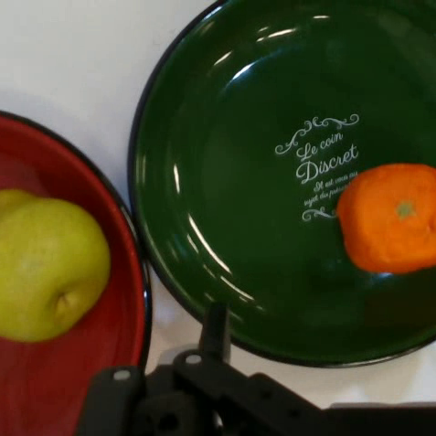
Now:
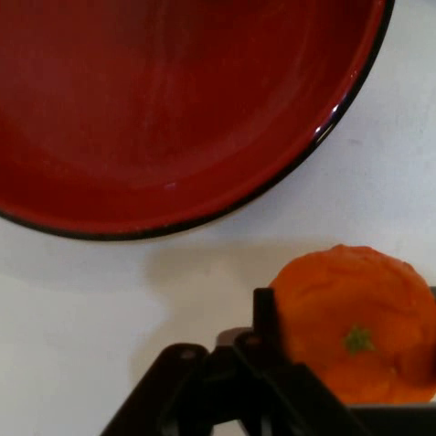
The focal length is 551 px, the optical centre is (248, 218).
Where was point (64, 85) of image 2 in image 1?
out of view
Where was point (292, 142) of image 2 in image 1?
out of view
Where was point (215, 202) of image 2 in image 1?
out of view
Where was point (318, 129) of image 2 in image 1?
out of view
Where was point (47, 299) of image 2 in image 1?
out of view
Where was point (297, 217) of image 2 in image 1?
out of view
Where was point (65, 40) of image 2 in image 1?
out of view
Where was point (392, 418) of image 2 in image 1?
on the gripper
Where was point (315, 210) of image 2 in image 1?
out of view
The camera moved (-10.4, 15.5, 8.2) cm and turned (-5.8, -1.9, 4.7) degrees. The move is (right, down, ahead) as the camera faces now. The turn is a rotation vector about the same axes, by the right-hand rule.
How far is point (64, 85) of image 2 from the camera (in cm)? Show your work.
In image 1: out of view, so can't triangulate
Depth ≈ 28.3 cm
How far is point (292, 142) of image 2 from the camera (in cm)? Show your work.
In image 1: out of view, so can't triangulate
Depth ≈ 24.5 cm
